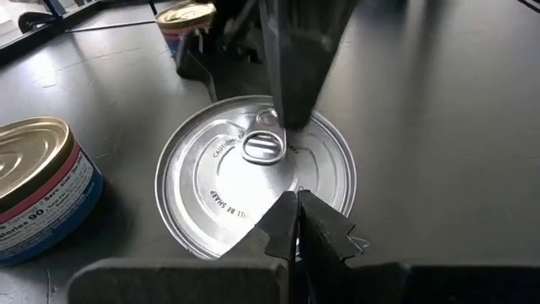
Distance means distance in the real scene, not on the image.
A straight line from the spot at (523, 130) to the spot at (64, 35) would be 66.9 cm long.
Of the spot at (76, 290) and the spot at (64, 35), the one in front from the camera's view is the spot at (76, 290).
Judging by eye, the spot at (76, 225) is 15.9 cm from the camera.
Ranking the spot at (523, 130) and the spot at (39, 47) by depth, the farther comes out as the spot at (39, 47).
